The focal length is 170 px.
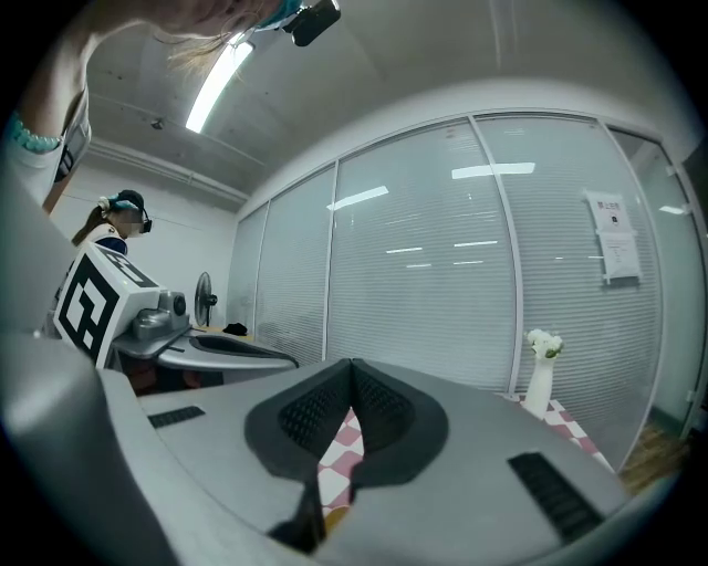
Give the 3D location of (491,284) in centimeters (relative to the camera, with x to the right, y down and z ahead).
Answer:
(62.7, 3.2, 64.2)

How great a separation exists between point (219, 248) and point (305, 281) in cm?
206.7

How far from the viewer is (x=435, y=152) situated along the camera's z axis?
85.8 centimetres

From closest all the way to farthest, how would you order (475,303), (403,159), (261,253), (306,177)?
(475,303), (403,159), (306,177), (261,253)

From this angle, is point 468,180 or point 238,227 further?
point 238,227

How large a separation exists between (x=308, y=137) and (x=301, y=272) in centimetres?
175.7

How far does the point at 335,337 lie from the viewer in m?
1.054

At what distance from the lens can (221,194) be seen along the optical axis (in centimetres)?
198.5

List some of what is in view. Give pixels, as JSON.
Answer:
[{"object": "container", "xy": [332, 517]}]

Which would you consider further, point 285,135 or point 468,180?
point 285,135

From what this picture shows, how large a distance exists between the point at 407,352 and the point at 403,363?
66 millimetres

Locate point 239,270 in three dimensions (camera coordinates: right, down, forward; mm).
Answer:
(-1624, -104, 2048)

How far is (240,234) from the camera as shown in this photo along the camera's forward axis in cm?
224.7

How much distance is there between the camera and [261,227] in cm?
185.4

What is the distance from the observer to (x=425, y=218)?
0.856 meters

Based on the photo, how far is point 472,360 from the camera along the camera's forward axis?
631mm

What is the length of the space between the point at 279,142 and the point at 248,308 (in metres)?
2.577

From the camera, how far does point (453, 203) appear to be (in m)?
0.781
